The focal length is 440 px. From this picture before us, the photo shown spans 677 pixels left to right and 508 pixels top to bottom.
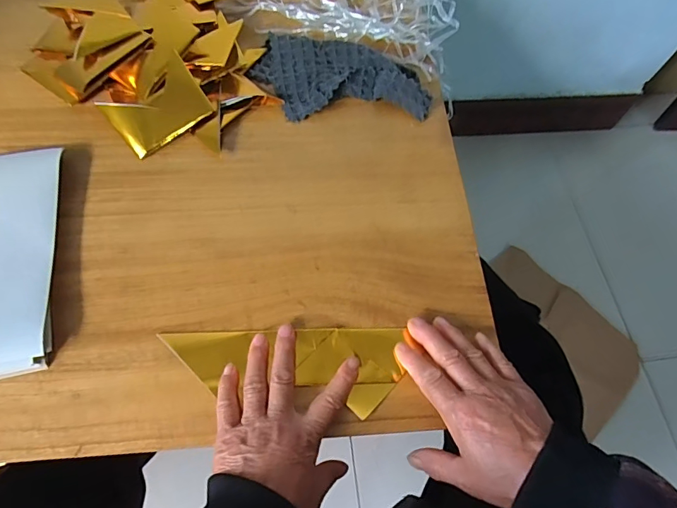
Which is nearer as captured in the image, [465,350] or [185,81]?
[465,350]

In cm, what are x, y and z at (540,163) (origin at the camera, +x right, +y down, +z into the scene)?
(47.3, -21.3, 102.6)

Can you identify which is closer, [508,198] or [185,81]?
[185,81]

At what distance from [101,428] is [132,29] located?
40.2 centimetres

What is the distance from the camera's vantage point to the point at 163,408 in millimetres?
355

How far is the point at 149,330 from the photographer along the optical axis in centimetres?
38.2

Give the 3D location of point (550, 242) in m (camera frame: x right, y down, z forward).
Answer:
(0.505, -0.026, 1.042)

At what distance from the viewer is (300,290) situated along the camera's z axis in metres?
0.404

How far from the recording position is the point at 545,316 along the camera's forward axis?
34.65 inches

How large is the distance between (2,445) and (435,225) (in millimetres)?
411

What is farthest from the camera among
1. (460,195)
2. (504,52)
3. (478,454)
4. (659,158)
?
(659,158)

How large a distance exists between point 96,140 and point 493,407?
18.15 inches

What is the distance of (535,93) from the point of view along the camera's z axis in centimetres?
97.7

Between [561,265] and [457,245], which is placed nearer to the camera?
[457,245]

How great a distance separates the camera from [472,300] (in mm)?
410

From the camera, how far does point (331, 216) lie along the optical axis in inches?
17.32

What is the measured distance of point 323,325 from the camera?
0.392 metres

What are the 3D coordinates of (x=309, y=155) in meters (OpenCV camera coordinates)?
(-0.031, -0.105, 0.470)

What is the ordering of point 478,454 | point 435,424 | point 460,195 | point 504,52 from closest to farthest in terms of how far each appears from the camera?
point 478,454
point 435,424
point 460,195
point 504,52

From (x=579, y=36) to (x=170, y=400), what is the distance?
99.2 cm

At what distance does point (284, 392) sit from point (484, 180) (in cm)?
92.1

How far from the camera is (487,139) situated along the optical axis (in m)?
1.094

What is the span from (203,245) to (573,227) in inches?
35.02
